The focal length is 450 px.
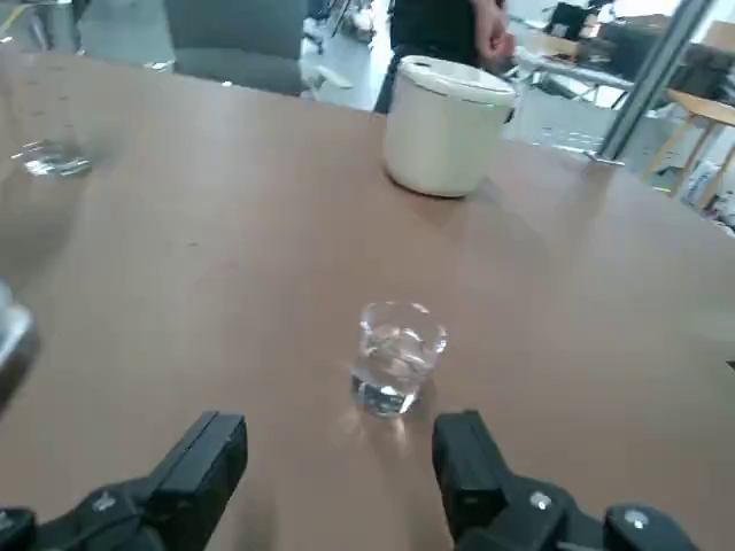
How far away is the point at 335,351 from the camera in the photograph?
314 millimetres

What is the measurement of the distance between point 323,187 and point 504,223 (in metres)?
0.227

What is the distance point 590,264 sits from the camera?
51.5 cm

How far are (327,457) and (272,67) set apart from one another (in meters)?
1.479

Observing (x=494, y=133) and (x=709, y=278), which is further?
(x=709, y=278)

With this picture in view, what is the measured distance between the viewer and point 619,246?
0.577 meters

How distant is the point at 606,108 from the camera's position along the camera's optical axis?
264.0cm

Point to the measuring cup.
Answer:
[396,357]

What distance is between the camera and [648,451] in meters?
0.307

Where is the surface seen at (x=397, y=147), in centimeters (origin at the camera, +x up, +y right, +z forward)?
(16.2, 3.3, 54.1)

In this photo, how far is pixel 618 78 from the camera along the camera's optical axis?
2.477 meters

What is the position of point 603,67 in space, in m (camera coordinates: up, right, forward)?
(1.259, 1.371, 2.596)

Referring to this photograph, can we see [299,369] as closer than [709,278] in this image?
Yes

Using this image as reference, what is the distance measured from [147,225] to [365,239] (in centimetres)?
19.8

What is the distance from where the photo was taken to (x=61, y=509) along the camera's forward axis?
0.198m

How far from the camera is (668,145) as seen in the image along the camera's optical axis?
264.3 centimetres

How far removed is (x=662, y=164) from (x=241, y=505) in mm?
3577

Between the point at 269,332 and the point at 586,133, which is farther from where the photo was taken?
the point at 586,133
